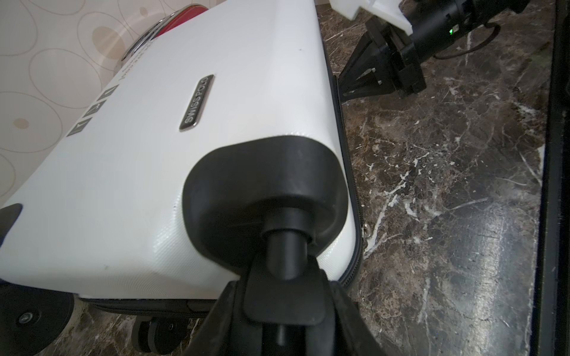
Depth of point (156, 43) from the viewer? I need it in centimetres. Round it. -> 29 centimeters
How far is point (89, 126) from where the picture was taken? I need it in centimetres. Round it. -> 22 centimeters
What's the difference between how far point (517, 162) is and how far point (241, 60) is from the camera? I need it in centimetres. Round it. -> 10 centimeters
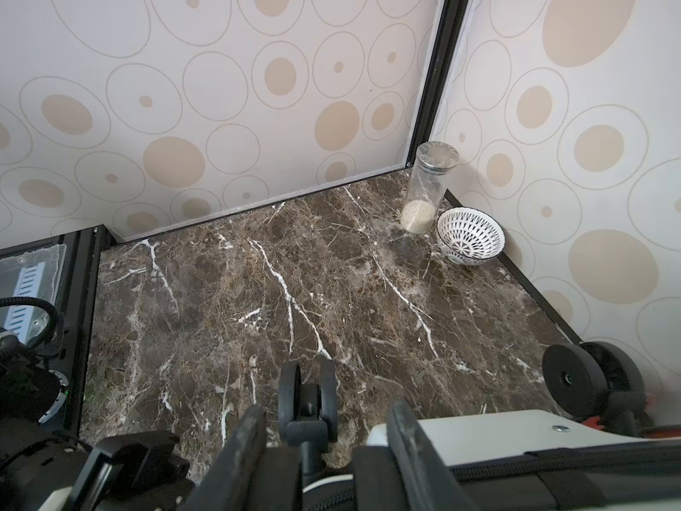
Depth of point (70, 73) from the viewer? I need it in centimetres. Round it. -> 38 centimeters
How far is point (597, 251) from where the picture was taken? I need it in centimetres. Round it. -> 44 centimeters
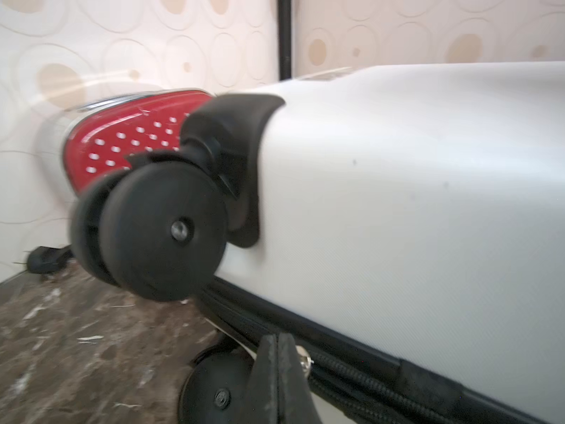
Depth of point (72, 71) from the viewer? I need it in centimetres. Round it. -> 36 centimeters
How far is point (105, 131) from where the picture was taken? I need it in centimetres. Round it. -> 27 centimeters
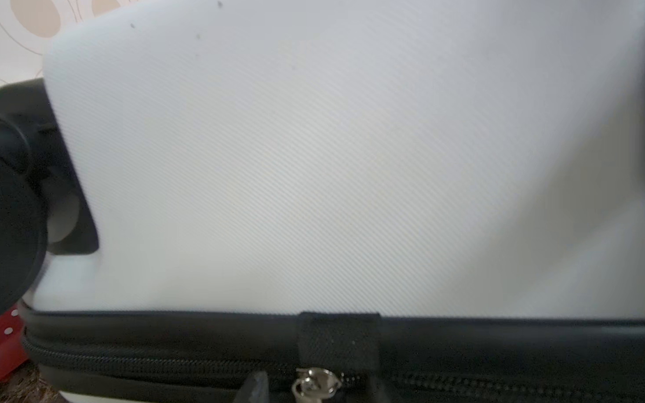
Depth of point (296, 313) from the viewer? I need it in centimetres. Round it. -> 9 centimeters
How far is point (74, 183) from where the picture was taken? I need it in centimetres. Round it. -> 11 centimeters
